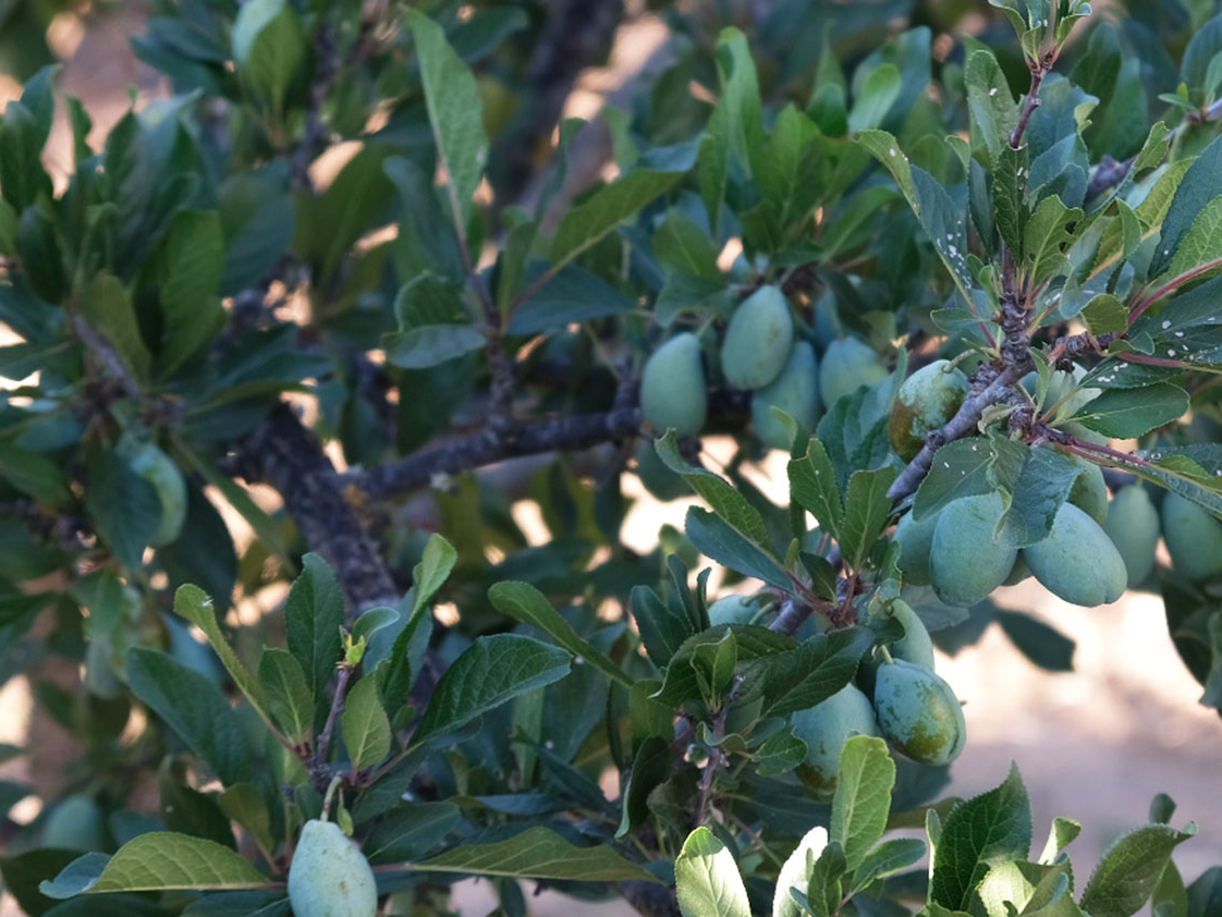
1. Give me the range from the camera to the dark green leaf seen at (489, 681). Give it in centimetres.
58.0 cm
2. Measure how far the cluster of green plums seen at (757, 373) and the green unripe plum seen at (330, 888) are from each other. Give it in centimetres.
21.2 cm
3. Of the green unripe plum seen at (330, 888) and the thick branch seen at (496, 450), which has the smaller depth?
the green unripe plum
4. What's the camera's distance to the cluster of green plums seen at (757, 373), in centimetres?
67.5 cm
